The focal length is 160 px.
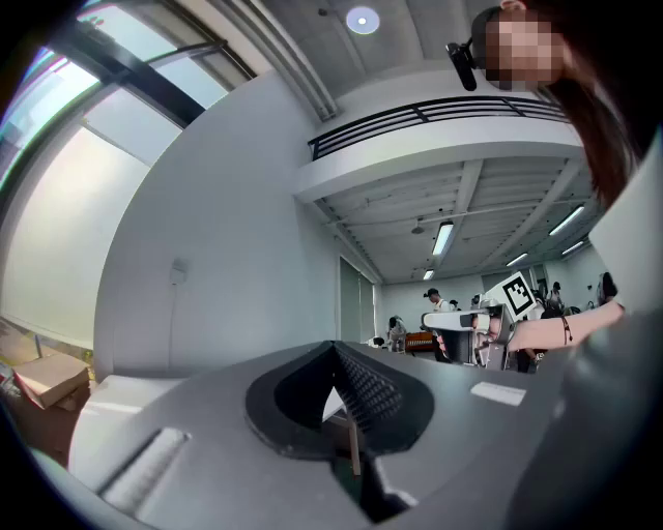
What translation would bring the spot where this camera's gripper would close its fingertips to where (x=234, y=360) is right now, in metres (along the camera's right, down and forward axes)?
(-0.647, 0.604, 0.709)

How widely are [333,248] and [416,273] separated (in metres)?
3.62

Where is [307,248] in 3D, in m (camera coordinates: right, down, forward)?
(-0.296, -0.147, 1.842)

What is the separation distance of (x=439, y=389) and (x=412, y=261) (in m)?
4.62

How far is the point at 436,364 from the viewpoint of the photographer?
58mm

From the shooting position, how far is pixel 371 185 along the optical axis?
1939 millimetres

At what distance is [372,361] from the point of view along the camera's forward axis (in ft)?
0.24

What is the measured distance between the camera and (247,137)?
1122mm

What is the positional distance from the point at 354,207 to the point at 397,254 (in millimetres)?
1992

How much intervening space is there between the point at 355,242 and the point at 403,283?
300.2 cm

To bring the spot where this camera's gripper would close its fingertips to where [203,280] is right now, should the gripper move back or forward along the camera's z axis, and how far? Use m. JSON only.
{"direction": "forward", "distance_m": 0.655}

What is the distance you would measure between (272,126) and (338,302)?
257.6 centimetres

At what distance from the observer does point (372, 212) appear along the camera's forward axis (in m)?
2.44

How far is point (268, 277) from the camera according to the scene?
124.7cm

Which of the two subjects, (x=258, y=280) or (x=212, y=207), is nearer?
(x=212, y=207)

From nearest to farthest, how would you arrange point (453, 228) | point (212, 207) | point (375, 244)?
point (212, 207) → point (453, 228) → point (375, 244)

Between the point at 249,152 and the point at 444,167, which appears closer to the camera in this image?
the point at 249,152

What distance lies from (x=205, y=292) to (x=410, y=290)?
18.118 feet

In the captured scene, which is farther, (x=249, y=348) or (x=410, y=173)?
(x=410, y=173)

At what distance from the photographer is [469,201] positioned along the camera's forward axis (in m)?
1.64

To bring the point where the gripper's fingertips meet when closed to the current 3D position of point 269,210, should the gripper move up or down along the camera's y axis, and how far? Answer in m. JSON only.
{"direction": "up", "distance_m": 0.525}

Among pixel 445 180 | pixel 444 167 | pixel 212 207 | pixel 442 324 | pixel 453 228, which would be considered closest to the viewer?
pixel 442 324

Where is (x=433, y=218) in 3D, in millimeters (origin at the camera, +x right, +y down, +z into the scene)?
(1614, -673, 2164)

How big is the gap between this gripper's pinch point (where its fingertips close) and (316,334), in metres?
1.83

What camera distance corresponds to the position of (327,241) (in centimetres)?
238.7

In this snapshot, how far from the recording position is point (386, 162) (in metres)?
1.30

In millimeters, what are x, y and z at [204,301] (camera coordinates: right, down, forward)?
(-747, 239, 746)
